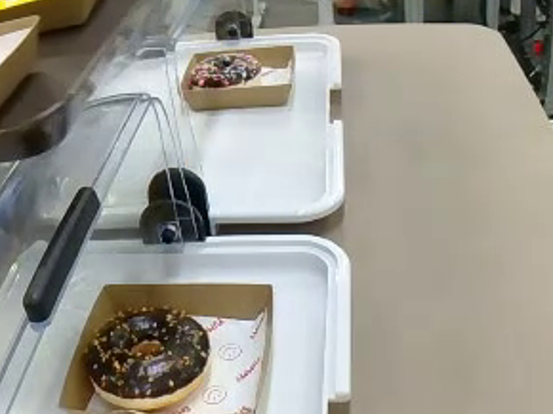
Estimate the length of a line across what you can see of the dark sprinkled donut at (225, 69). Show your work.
Actual size ≈ 8.7 cm
Edge pixels: (193, 70), (260, 70)
Size in pixels = 260 - 193 = 67 px
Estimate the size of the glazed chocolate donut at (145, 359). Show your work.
Actual size ≈ 9.2 cm
Edge pixels: (84, 359), (208, 359)
Size in pixels = 208 - 84 = 124 px
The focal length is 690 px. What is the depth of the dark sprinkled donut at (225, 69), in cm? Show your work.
Depth = focal length · actual size / size in pixels = 690 · 8.7 / 67 = 89.6 cm
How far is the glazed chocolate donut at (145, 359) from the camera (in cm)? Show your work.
Depth = focal length · actual size / size in pixels = 690 · 9.2 / 124 = 51.2 cm
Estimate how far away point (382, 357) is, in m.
0.520
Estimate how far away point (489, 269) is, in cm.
58.1
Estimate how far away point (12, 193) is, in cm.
41.6
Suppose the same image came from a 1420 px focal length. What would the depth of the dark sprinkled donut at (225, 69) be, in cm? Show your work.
Depth = focal length · actual size / size in pixels = 1420 · 8.7 / 67 = 184.4 cm
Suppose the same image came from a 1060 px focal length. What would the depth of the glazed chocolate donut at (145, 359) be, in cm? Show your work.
Depth = focal length · actual size / size in pixels = 1060 · 9.2 / 124 = 78.6 cm
